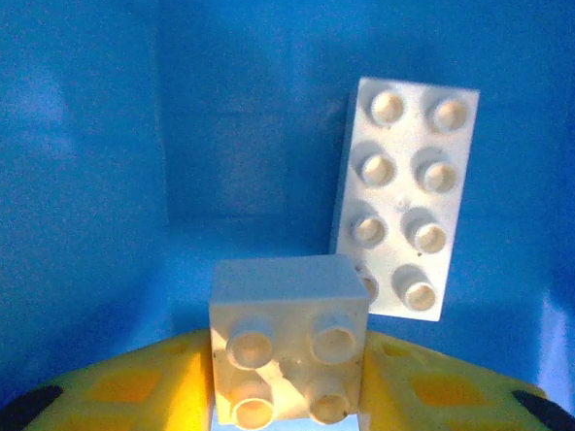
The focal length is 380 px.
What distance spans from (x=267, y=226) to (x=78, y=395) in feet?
0.245

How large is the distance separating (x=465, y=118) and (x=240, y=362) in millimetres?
81

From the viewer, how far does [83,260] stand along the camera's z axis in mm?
82

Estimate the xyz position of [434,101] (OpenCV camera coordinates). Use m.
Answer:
(0.038, -0.030, 0.098)

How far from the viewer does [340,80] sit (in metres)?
0.118

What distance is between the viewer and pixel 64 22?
75mm

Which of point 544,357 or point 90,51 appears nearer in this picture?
point 90,51

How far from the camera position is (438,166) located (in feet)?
0.328

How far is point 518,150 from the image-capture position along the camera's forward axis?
0.118 metres

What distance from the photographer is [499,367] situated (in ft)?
0.418

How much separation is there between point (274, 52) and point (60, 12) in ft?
0.201

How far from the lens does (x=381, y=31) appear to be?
0.378ft

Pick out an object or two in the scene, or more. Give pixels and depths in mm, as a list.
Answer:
- small white lego (288, 343): 80 mm
- longer white lego (405, 198): 101 mm

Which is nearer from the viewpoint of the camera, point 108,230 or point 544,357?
point 108,230

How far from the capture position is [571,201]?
0.114 meters

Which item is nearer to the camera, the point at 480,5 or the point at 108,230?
the point at 108,230

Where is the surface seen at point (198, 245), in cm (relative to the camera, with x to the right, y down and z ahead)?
(-3.0, 1.0, 12.7)
